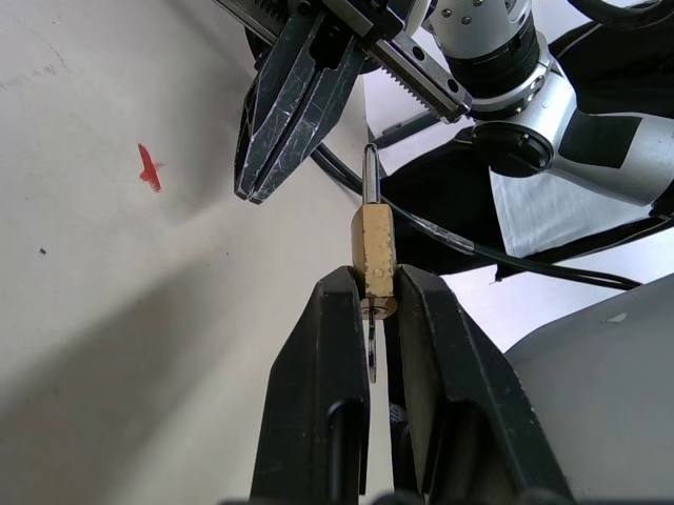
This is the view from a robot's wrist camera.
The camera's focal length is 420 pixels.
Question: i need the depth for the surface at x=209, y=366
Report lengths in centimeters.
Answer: 12.4cm

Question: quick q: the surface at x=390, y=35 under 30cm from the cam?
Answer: Yes

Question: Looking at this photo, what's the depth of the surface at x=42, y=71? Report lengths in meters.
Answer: 0.109m

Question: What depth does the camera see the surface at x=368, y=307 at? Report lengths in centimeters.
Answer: 9.9cm

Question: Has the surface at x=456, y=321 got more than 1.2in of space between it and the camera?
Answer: Yes

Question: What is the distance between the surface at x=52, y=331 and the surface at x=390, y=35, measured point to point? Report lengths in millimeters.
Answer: 135mm

